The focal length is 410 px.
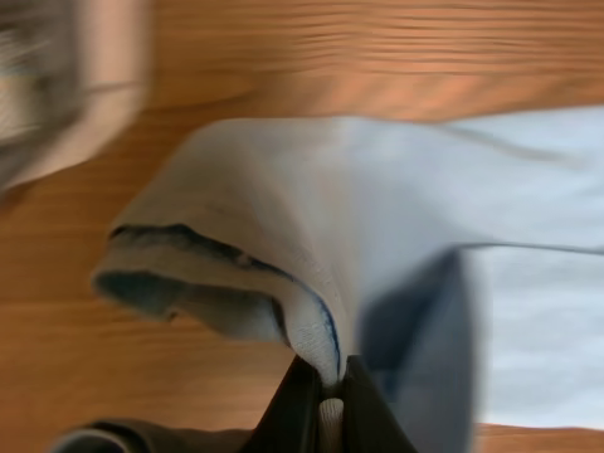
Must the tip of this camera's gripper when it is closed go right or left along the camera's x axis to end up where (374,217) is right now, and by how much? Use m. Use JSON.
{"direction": "right", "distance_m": 0.036}

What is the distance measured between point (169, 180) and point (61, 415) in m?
0.163

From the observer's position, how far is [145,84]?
0.221 m

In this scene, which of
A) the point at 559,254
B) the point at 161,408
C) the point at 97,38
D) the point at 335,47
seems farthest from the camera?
the point at 161,408

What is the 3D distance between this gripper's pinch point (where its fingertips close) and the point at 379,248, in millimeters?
152

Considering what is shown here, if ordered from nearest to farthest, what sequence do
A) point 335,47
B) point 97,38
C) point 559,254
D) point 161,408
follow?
point 97,38 < point 335,47 < point 559,254 < point 161,408

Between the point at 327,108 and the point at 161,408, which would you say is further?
the point at 161,408

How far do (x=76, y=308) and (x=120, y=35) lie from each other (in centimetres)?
15.3

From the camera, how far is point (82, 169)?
0.231 meters

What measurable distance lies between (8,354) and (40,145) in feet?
0.458

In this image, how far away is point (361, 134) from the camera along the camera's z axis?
22.5cm

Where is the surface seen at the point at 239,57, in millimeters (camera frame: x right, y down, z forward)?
(-32, -89, 218)

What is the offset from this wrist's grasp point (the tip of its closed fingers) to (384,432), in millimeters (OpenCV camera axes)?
(6, -4, -36)

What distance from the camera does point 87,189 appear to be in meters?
0.233

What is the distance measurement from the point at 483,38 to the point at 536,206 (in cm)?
10.1

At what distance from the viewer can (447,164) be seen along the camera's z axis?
0.227 meters

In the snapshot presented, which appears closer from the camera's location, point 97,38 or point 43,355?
point 97,38

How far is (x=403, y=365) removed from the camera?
25.1 centimetres

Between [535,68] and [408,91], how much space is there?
7.3 centimetres

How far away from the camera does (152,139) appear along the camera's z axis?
22.7 cm

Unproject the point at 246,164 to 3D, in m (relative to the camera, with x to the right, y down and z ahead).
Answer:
(-0.030, -0.034, 0.227)

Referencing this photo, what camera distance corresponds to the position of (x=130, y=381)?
0.256 m

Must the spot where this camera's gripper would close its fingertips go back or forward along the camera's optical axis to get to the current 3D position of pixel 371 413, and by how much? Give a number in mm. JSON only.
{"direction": "back", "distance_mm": 30}

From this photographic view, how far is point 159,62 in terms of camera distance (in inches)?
8.63

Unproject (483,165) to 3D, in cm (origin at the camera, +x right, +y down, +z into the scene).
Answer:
(10.4, -3.5, 22.7)

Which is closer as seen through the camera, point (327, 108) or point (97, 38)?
point (97, 38)

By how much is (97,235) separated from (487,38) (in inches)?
9.55
